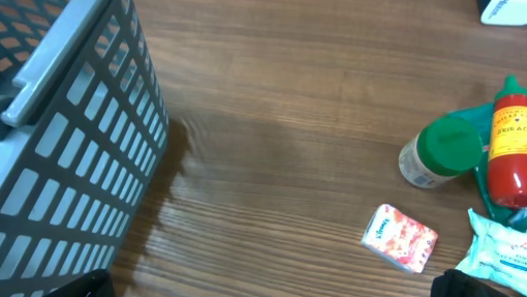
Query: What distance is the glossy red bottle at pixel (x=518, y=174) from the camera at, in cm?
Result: 38.7 cm.
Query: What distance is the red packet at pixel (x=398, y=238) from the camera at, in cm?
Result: 39.5 cm.
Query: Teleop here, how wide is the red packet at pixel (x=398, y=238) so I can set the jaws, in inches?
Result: 3.0 in.
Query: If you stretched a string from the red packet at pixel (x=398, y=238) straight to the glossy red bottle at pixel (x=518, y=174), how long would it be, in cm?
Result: 15.8 cm.
